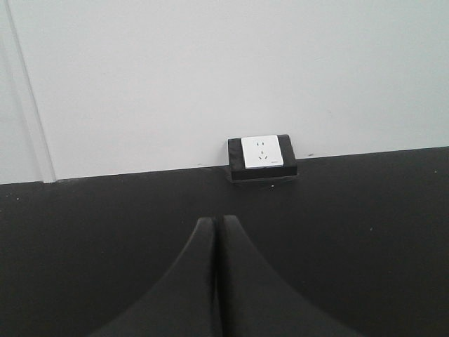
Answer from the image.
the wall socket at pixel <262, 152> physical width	3.3 inches.
